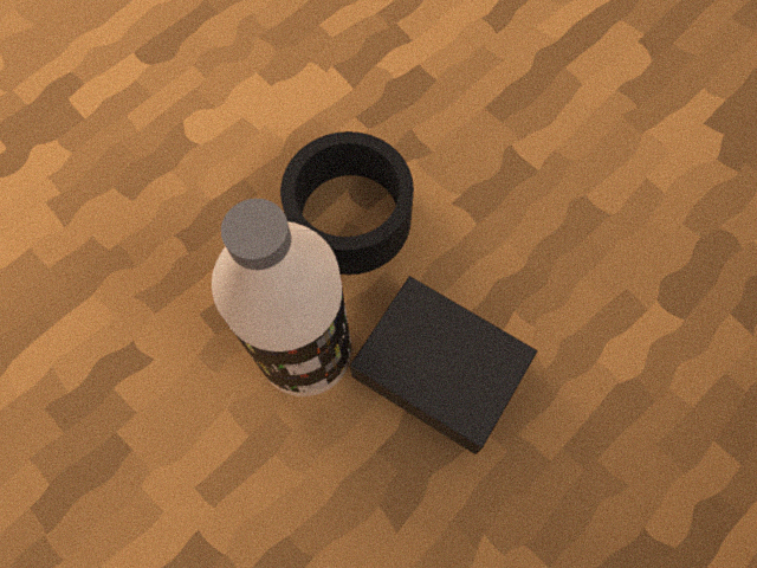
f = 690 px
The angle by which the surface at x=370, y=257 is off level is 90°.
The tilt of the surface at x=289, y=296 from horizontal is 63°.
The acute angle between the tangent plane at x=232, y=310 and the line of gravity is 27°.
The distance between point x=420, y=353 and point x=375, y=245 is 82 mm.
